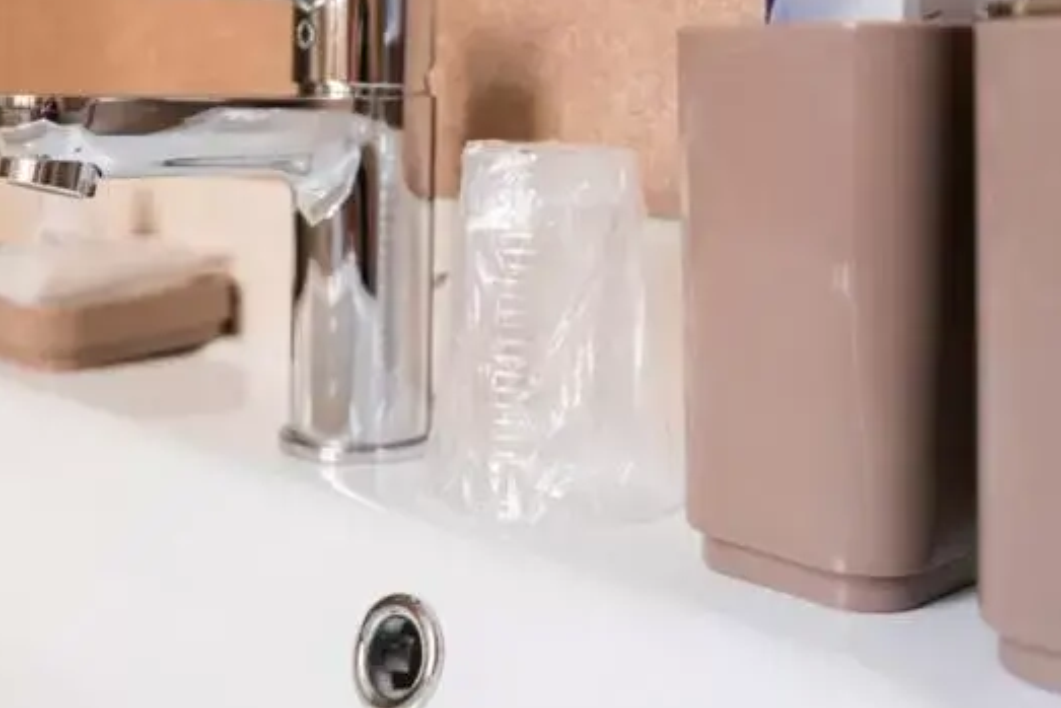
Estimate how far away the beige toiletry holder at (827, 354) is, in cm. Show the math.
Opposite edges: (824, 25), (831, 606)
Actual span: about 15.0 cm
Apparent span = sqrt((831 - 824)^2 + (606 - 25)^2) = 581 px
Focal length: about 1620 px
Distance from the camera = focal length * actual span / apparent span = 1620 * 15.0 / 581 = 41.8 cm
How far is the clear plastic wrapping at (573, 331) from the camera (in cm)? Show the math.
Opposite edges: (547, 141), (547, 518)
Actual span: about 12.6 cm
Apparent span = 518 - 141 = 377 px
Distance from the camera = focal length * actual span / apparent span = 1620 * 12.6 / 377 = 54.1 cm
